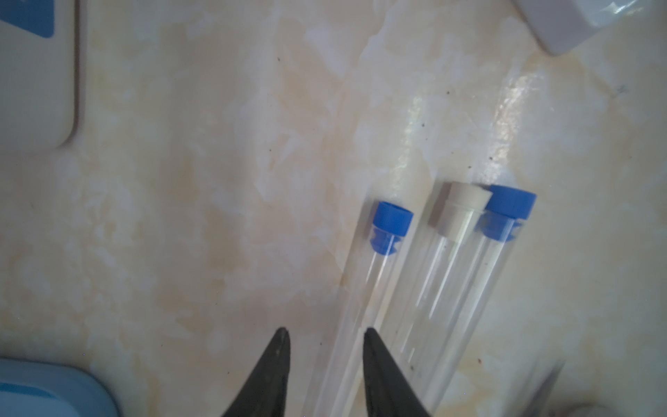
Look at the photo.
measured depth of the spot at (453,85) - 4 inches
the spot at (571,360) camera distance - 4 inches
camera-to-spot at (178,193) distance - 5 inches
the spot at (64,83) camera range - 4 inches
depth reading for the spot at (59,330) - 6 inches
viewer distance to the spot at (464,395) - 5 inches
